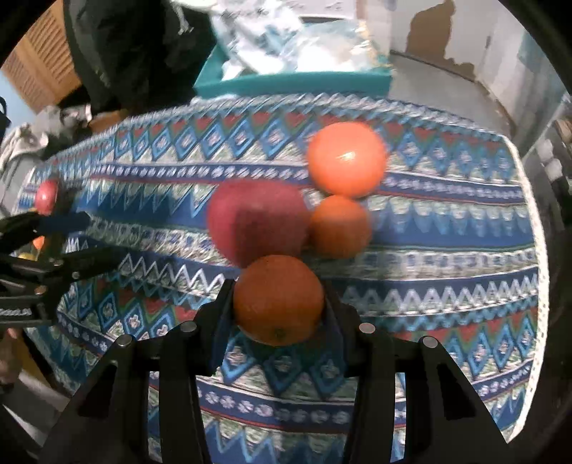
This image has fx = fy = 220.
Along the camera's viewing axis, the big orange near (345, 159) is 0.144 m out.
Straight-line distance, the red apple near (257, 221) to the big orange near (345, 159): 0.078 m.
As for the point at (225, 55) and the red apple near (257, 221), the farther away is the point at (225, 55).
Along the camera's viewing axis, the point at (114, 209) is 0.209 m out.
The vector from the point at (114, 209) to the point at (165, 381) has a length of 0.236 m.
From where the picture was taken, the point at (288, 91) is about 0.316 m away.
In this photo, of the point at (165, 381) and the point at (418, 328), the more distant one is the point at (418, 328).
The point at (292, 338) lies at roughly 0.094 m from the camera.
